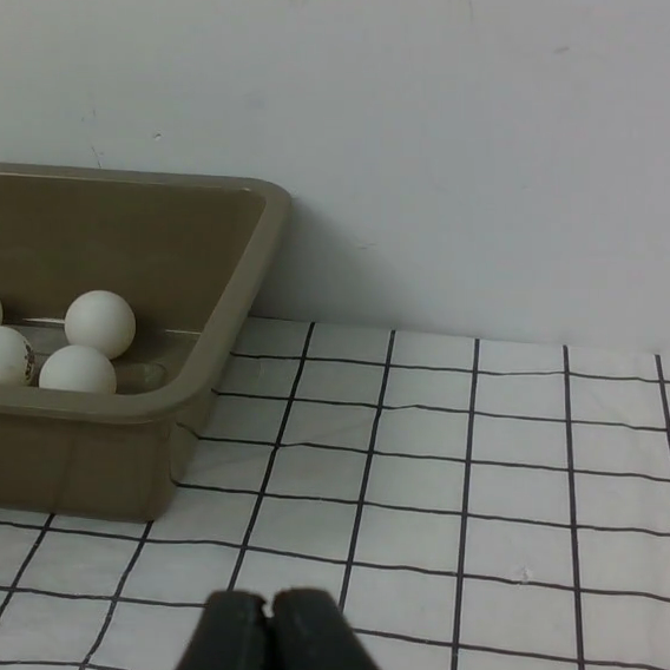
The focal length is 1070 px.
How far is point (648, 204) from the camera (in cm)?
55.3
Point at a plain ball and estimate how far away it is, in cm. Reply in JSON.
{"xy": [98, 319], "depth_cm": 59.3}
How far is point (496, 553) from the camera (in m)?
0.476
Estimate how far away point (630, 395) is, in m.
0.570
